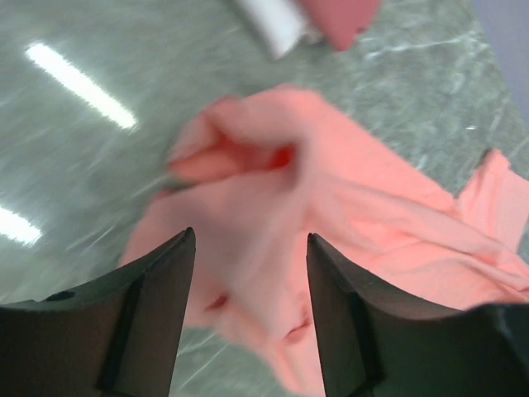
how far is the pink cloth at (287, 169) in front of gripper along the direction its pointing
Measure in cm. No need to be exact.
The axial distance from the jaws to the pink cloth at (287, 169) is 6 cm.
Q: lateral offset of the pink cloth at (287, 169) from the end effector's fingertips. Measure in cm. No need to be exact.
Lining my fingers up with the pink cloth at (287, 169) takes a sideways move of 2 cm to the right.
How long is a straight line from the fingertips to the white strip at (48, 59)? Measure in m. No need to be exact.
The gap between the jaw tips and the white strip at (48, 59) is about 0.18 m.
